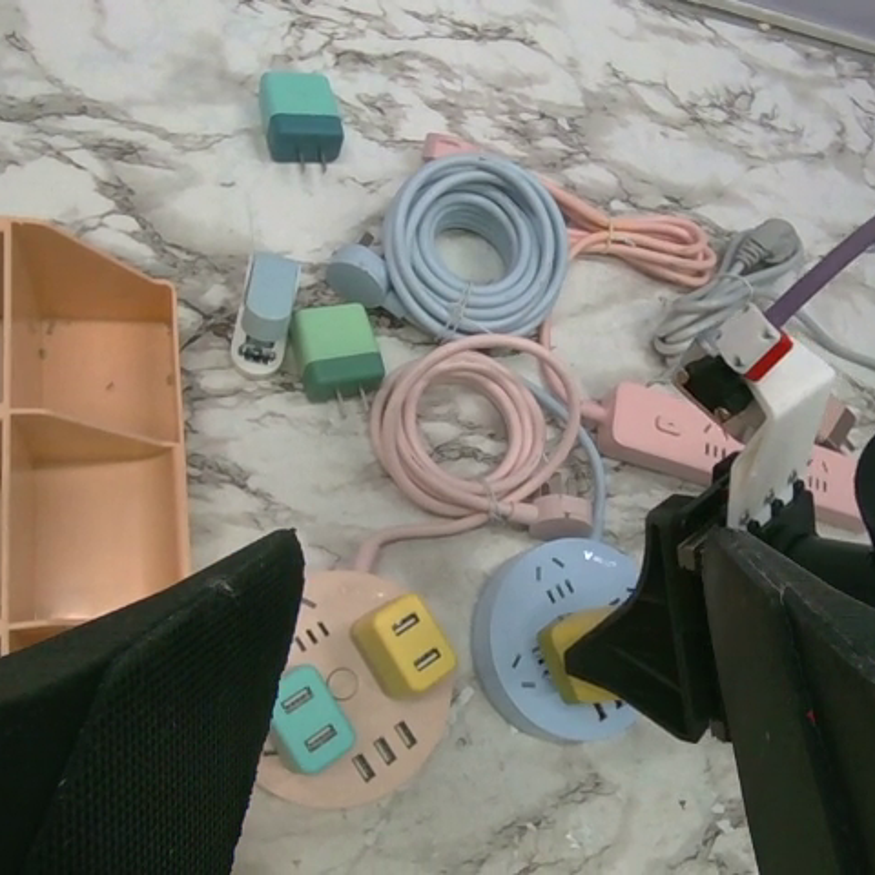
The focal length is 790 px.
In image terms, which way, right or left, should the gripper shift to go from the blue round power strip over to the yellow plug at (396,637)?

left

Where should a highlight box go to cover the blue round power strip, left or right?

right

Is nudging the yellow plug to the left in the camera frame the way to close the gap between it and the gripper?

no

